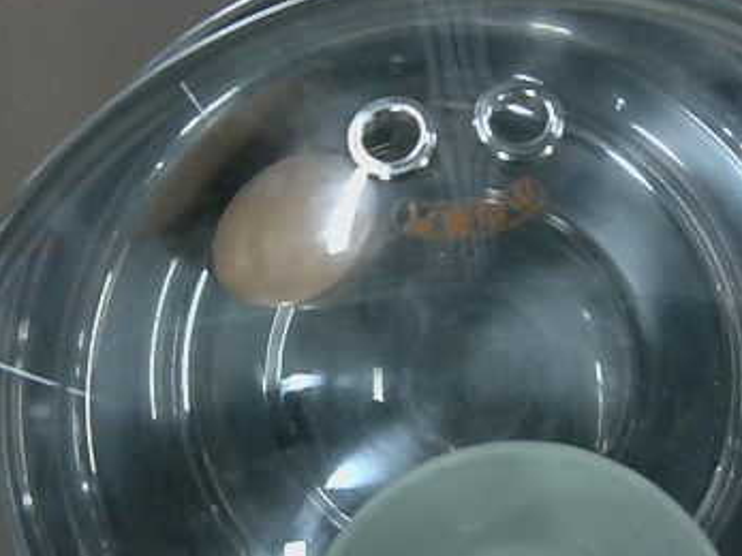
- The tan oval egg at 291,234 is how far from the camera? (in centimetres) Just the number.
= 24.9
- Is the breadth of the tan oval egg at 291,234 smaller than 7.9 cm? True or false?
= True.
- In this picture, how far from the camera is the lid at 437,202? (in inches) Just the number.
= 10.3
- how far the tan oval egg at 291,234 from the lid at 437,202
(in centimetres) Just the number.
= 3.9
